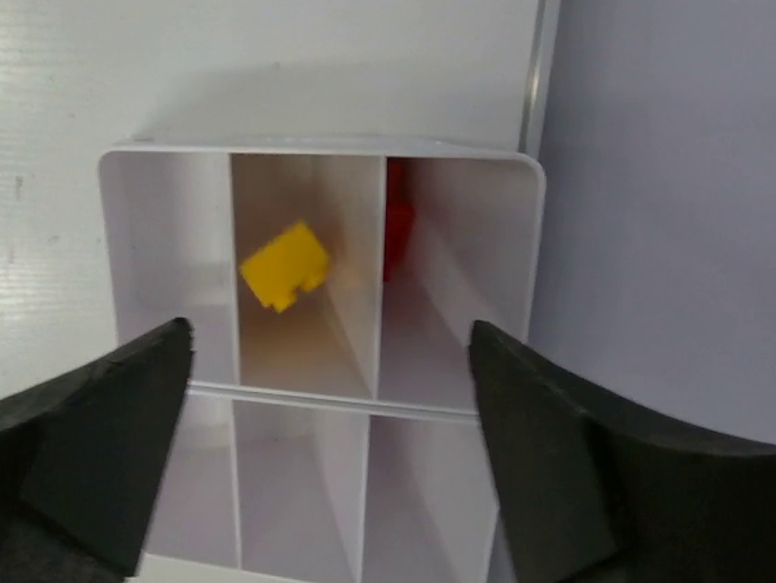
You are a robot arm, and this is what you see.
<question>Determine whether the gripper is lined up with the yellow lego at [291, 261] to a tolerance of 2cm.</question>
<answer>No</answer>
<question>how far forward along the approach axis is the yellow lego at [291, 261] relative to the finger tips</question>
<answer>61mm</answer>
